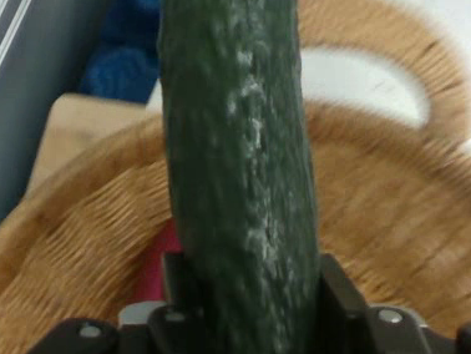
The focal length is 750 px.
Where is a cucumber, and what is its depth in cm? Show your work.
Pixel: (243, 202)
Edge pixels: (166, 141), (304, 129)
Span in pixels = √((304 − 166)² + (141 − 129)²) = 139 px
Actual span ≈ 3.0 cm
Depth = focal length × actual span ÷ span in pixels = 750 × 3.0 ÷ 139 = 16.2 cm
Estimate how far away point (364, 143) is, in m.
0.32
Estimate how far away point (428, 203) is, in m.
0.32
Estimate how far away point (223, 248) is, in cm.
14.9
